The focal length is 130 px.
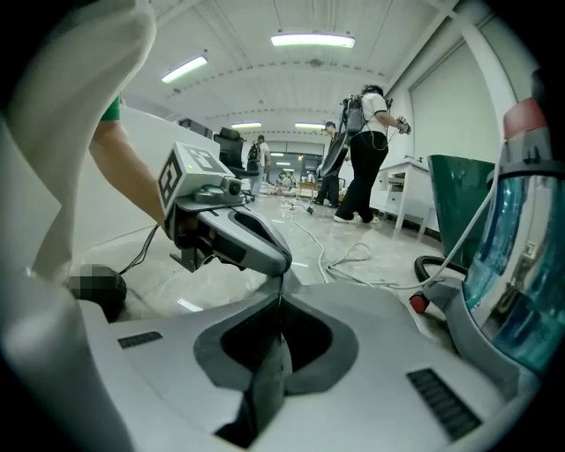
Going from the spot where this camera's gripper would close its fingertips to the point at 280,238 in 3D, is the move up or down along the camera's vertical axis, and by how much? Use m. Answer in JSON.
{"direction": "up", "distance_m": 0.042}

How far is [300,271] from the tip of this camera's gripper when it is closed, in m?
0.27

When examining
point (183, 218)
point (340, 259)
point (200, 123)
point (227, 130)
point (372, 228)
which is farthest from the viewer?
point (200, 123)

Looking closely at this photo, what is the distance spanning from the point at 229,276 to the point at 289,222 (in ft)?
2.11

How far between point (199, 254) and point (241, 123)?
566.1cm

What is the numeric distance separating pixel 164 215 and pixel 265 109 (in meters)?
5.04

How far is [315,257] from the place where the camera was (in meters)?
0.45

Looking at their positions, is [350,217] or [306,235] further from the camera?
[350,217]

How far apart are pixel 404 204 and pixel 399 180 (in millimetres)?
276

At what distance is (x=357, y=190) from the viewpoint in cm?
114.4

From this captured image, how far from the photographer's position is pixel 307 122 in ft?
13.12

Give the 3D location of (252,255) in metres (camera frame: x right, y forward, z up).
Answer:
(-0.029, 0.122, -0.025)

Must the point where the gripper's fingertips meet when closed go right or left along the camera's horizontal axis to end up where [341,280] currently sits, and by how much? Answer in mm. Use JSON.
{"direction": "right", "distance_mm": 162}

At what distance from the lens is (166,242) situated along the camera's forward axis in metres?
0.41

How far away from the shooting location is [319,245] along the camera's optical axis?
1.830 feet

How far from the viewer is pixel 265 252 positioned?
12.2 centimetres

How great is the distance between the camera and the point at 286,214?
1.23 m

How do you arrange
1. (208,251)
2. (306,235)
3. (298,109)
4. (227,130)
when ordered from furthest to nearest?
(298,109) > (227,130) > (306,235) > (208,251)

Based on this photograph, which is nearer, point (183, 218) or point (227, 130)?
point (183, 218)

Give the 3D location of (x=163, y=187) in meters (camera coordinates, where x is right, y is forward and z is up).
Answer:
(-0.141, 0.124, 0.050)

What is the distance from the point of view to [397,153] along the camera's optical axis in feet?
5.73

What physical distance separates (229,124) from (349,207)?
577.4 centimetres

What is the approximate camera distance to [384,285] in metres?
0.30

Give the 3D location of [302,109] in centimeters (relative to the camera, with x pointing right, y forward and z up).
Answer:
(60.5, 331.0, 371.7)

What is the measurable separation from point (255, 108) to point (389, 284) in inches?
203.29

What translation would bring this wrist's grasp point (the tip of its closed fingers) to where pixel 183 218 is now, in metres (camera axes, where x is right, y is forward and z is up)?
(-0.105, 0.023, 0.065)

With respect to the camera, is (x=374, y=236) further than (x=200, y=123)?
No
